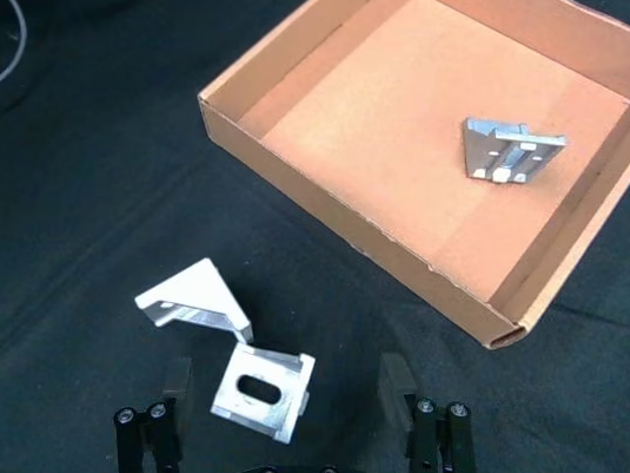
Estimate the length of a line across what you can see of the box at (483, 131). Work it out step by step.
Actual size ≈ 20.1 cm
Opposite edges: (310, 0), (603, 221)
Size in pixels = √((603 − 310)² + (221 − 0)²) = 367 px
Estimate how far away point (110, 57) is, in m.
0.33
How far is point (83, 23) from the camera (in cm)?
34.8
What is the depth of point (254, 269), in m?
0.26
